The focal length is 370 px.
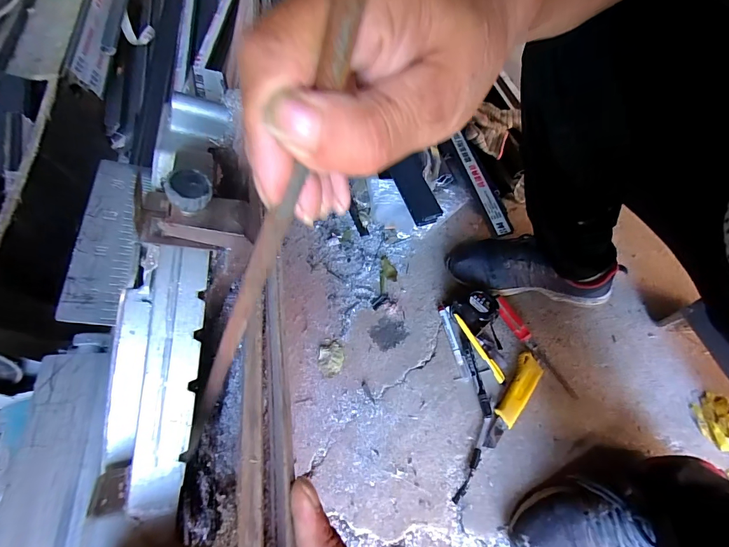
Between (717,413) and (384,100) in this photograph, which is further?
(717,413)

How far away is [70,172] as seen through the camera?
0.639m

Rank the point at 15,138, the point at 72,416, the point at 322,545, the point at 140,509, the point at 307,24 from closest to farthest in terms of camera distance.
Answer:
1. the point at 307,24
2. the point at 322,545
3. the point at 140,509
4. the point at 72,416
5. the point at 15,138

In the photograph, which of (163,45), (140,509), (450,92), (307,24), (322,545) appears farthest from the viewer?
(163,45)

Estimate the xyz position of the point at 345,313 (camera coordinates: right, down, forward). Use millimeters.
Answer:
(-34, 69, 646)

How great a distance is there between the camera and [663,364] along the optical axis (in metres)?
0.625

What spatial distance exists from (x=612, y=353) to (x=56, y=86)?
103.2cm

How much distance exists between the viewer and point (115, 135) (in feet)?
2.492

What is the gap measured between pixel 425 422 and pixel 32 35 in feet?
4.304

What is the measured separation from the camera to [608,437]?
0.564m

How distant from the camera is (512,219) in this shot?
76.8 centimetres

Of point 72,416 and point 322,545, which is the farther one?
point 72,416

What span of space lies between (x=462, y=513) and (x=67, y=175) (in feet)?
2.649

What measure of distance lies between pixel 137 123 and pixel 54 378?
2.053ft

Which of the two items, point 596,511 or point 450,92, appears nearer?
point 450,92

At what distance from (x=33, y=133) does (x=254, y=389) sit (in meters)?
0.608

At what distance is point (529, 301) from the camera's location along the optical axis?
2.217 feet

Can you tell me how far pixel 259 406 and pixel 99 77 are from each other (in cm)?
80.2

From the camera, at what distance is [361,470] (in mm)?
525

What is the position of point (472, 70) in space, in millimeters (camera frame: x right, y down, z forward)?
(42, -78, 144)

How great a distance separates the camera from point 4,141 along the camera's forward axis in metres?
0.550

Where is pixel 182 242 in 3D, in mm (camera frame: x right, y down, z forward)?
(-114, -20, 232)

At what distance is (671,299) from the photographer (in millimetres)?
701
